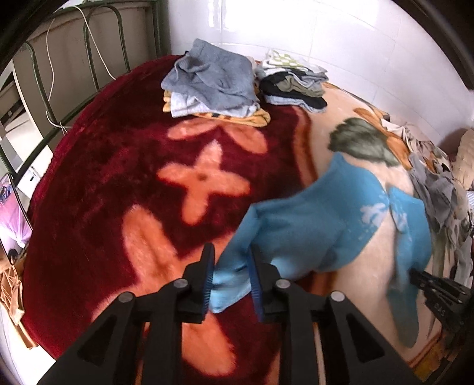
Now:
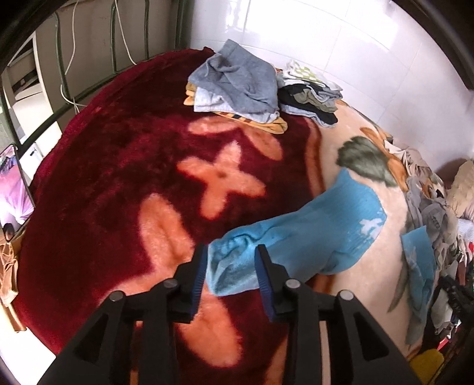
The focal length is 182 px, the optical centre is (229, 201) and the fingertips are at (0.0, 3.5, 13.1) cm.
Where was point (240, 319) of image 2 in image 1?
[230, 327]
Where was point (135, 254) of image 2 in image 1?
[121, 267]
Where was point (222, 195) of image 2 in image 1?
[203, 198]
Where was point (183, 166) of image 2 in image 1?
[163, 174]
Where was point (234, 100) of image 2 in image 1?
[209, 99]
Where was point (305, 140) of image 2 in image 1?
[293, 128]
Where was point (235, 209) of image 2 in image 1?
[218, 211]
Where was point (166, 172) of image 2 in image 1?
[147, 182]
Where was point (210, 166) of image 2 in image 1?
[190, 169]
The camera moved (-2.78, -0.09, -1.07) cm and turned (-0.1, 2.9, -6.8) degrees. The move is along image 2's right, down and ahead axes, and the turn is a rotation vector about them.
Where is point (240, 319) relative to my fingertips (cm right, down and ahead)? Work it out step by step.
In image 1: (230, 327)
Lens distortion: too large to triangulate
Estimated depth ≈ 14.0 cm
Right of the camera ≈ 1.0 cm
Down from the camera ≈ 10.8 cm
From the fingertips = (right, down, depth) − fingertips = (1.0, 10.8, 14.0) − (0.0, 3.5, 13.1) = (1.0, 7.3, 0.9) cm
If I closed now, would that point be between the fingertips? no
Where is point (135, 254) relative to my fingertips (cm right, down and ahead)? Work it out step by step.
In image 1: (121, 267)
Lens distortion: too large to triangulate
Estimated depth ≈ 14.4 cm
Right of the camera ≈ -8.6 cm
Down from the camera ≈ 4.8 cm
From the fingertips = (right, down, depth) − fingertips = (-8.6, 4.8, 14.4) − (0.0, 3.5, 13.1) = (-8.6, 1.3, 1.3) cm
If I closed now, would that point be between the fingertips? no
